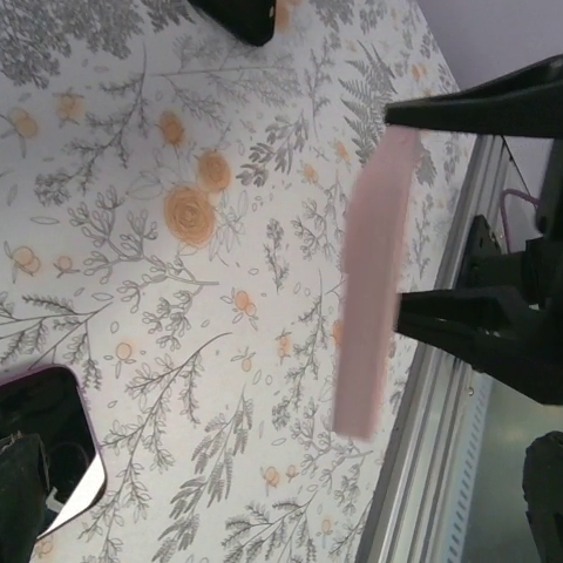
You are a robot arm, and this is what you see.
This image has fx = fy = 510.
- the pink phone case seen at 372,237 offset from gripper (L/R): Right by 2.3 cm.
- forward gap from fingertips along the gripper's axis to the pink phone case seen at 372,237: 5.3 cm.
